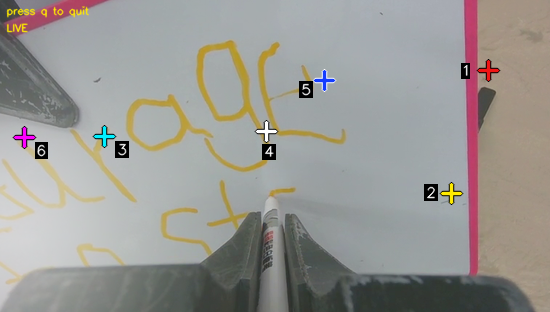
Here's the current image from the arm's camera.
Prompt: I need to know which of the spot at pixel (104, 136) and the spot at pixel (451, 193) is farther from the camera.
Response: spot at pixel (451, 193)

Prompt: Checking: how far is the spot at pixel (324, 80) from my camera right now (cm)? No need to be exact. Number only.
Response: 16

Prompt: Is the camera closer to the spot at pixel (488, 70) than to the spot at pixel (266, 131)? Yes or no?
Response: no

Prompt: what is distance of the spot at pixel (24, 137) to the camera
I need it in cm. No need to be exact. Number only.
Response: 16

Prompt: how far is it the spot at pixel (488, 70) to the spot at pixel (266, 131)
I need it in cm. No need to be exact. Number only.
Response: 31

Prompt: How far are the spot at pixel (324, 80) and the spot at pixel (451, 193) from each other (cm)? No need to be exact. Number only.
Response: 11

